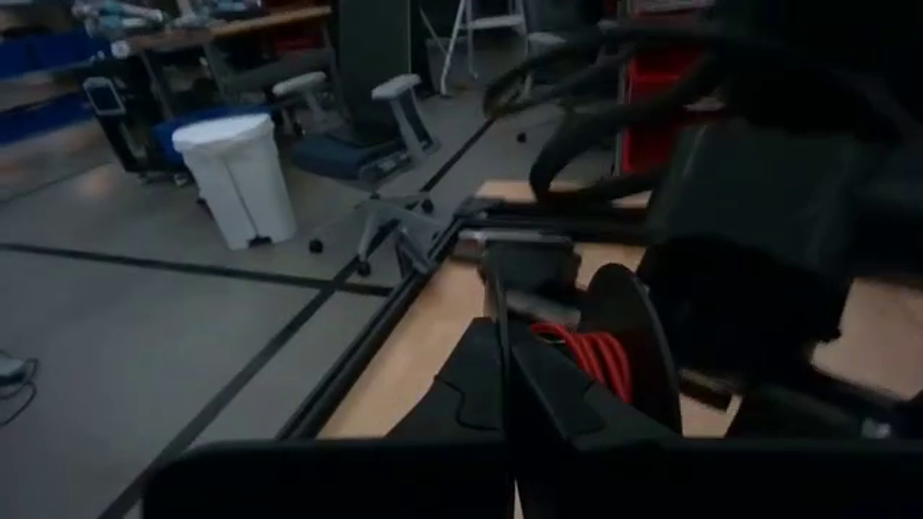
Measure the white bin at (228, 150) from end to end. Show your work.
True size ~ 64.6 cm
Endpoints: (219, 119), (247, 246)
Size in pixels = sqrt((247 - 219)**2 + (246 - 119)**2) = 130 px
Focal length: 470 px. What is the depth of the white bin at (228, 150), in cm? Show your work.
Depth = focal length * true size / size in pixels = 470 * 64.6 / 130 = 233.6 cm
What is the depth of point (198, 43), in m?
2.915
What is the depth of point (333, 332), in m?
1.745
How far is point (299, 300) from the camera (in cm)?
195.8
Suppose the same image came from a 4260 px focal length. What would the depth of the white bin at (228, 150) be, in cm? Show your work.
Depth = focal length * true size / size in pixels = 4260 * 64.6 / 130 = 2116.9 cm
